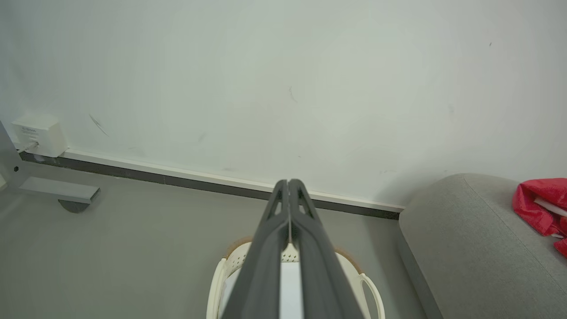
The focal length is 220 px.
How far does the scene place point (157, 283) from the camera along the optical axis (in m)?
0.466

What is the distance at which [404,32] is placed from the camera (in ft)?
1.458

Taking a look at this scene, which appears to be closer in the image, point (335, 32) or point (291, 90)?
point (335, 32)

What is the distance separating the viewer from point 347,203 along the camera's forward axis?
0.755 meters

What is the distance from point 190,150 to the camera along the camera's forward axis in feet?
2.004

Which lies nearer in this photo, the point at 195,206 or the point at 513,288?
the point at 513,288

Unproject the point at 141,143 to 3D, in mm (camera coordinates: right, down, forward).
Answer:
(-393, -71, 588)

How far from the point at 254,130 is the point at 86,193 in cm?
43.2

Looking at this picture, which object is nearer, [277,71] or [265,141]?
[277,71]

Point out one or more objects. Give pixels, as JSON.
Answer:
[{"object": "small white wall box", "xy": [37, 133]}]

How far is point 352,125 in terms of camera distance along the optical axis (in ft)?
1.895

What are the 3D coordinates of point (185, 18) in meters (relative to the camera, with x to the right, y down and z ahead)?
(-0.195, -0.299, 0.417)

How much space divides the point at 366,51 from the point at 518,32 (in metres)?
0.346

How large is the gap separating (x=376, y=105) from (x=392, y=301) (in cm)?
52.7

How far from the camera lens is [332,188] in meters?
0.722

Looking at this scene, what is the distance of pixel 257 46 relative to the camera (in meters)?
0.454

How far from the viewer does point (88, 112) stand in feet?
1.725

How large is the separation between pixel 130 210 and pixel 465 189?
859 millimetres
